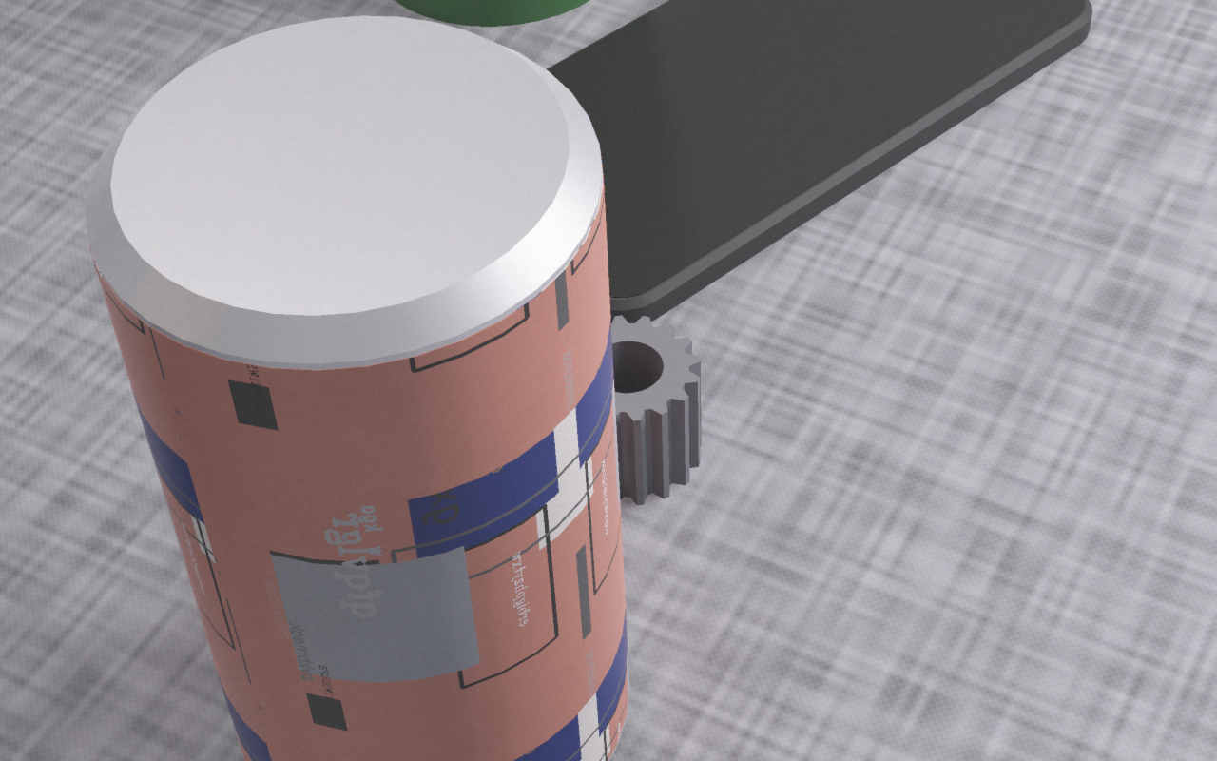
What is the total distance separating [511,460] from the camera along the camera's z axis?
263 millimetres

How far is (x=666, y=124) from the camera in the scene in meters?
0.439

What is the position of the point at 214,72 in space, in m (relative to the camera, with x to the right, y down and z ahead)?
(-0.052, -0.041, 0.272)

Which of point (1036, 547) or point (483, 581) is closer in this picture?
point (483, 581)

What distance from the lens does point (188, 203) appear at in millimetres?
254

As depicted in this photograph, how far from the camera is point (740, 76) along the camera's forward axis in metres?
0.449

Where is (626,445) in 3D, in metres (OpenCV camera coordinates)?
(0.003, 0.012, 0.368)

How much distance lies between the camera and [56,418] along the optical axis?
0.398 m

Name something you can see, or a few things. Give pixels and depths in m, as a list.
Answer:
- can (379, 388): 0.244 m

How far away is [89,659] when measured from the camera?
0.358 m

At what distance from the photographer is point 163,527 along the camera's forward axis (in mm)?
378

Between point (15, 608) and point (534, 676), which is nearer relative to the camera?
point (534, 676)

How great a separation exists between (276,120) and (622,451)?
123 mm

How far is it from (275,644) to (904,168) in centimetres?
20.5

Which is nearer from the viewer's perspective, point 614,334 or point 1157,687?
point 1157,687

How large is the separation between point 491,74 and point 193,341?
0.056 metres

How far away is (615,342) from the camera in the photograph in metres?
0.373

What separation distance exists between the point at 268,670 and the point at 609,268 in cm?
14.1
